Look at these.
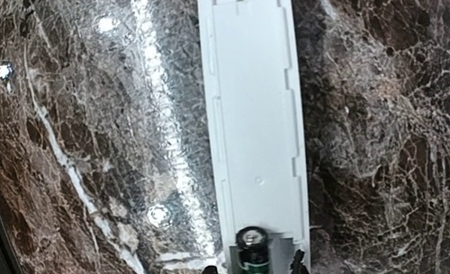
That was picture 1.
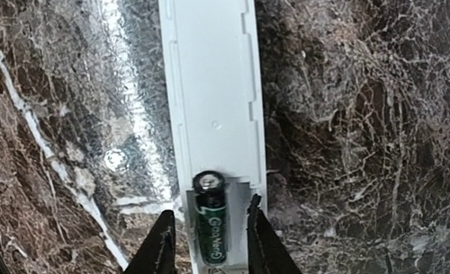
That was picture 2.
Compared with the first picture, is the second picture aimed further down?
Yes.

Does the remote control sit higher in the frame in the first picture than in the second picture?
No.

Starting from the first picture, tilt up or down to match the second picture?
Down.

